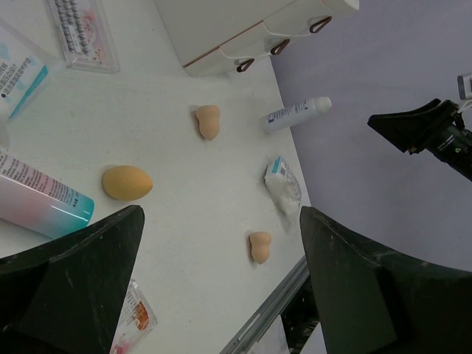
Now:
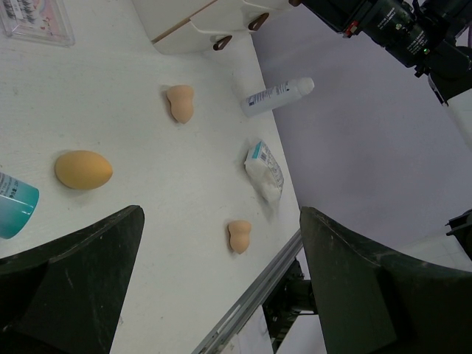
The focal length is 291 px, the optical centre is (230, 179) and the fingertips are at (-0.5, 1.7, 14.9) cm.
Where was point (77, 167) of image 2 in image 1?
[121, 180]
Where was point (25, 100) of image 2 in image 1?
[79, 121]
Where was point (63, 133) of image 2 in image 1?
[108, 149]
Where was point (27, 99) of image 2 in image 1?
[81, 120]
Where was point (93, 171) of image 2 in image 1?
[134, 184]
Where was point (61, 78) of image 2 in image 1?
[108, 101]
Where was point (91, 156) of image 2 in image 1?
[132, 171]
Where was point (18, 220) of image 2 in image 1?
[78, 225]
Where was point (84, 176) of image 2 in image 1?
[126, 188]
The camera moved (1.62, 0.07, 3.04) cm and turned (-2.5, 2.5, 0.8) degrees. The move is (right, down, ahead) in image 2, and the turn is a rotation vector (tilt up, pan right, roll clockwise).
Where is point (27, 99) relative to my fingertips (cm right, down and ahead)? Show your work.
Match in image 1: (81, 120)
Lens distortion: small
Corrected for the turn = (81, 120) rotated by (2.5, -2.5, -0.8) degrees = (62, 107)
Shift in x = 62 - 27 = 35 px
Pixels from centre = 62 - 230 = -168 px
Depth = (focal length * move right - pixels from centre * move ahead) / shift = (291 * 1.62 - (-168) * 3.04) / 35 = (471.42 - (-510.72)) / 35 = 982.14 / 35 = 28.1 cm
Right of the camera: about -19.9 cm
Down from the camera: about -7.9 cm
From the fingertips = (right, down, depth) - fingertips = (-19.9, -7.9, 28.1) - (-0.5, 1.7, 14.9) = (-19.4, -9.6, 13.2) cm
Between the fingers? no
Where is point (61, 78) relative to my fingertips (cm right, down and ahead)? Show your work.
Match in image 1: (108, 101)
Lens distortion: small
Corrected for the turn = (108, 101) rotated by (2.5, -2.5, -0.8) degrees = (90, 87)
Shift in x = 90 - 61 = 29 px
Pixels from centre = 90 - 230 = -140 px
Depth = (focal length * move right - pixels from centre * move ahead) / shift = (291 * 1.62 - (-140) * 3.04) / 29 = (471.42 - (-425.6)) / 29 = 897.02 / 29 = 30.9 cm
Right of the camera: about -18.2 cm
Down from the camera: about -10.9 cm
From the fingertips = (right, down, depth) - fingertips = (-18.2, -10.9, 30.9) - (-0.5, 1.7, 14.9) = (-17.7, -12.6, 16.0) cm
Between the fingers? no
